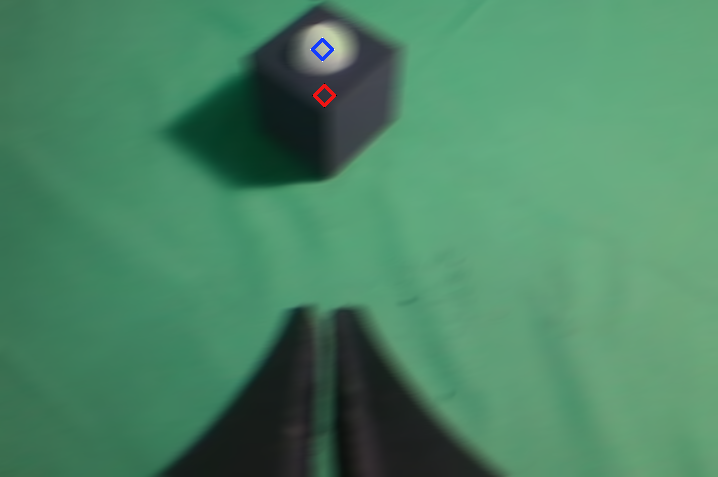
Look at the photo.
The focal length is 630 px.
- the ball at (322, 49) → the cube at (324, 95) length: 4 cm.
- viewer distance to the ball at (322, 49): 44 cm.
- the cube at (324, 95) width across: 12 cm.
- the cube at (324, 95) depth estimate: 43 cm.
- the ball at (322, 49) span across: 4 cm.
